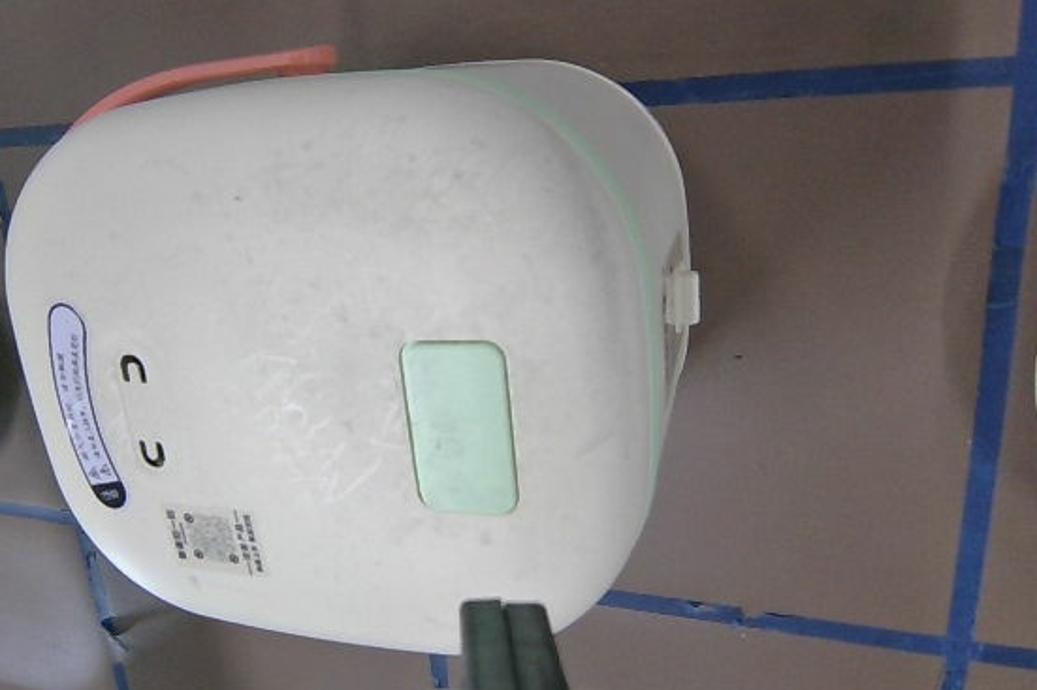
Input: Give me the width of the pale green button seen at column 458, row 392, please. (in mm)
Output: about 25 mm
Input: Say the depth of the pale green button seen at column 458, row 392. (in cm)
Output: about 20.5 cm
